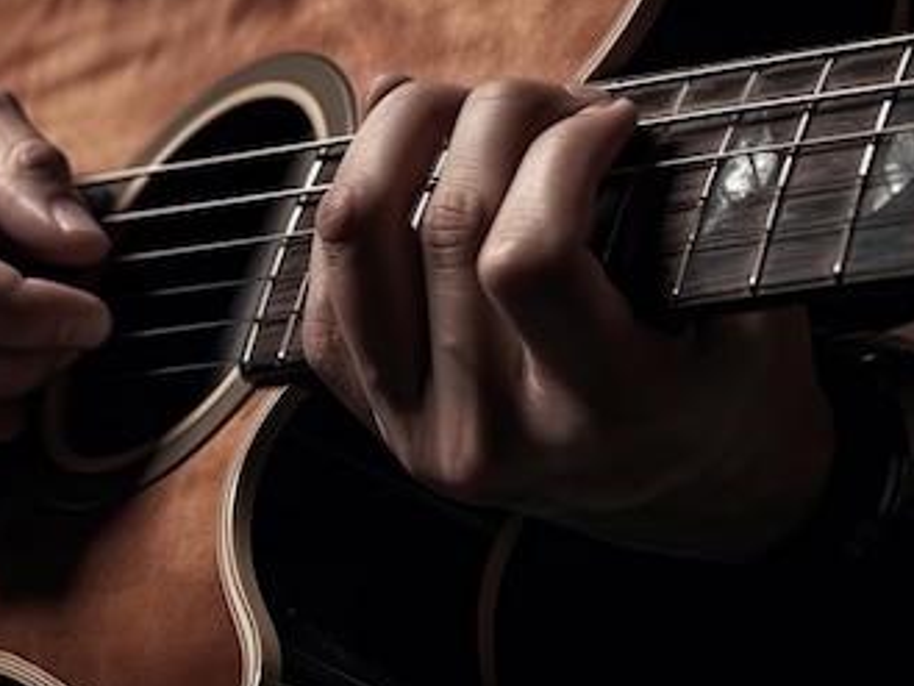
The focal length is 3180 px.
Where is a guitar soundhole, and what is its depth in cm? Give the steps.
Position in the image: (184, 279)
Edges: (98, 456), (270, 101)
Size in pixels = √((270 - 98)² + (456 - 101)²) = 394 px
Physical size ≈ 10.4 cm
Distance = focal length × physical size / size in pixels = 3180 × 10.4 / 394 = 83.9 cm
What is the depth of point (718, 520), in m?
0.747
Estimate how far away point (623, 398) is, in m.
0.685
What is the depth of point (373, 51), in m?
0.832
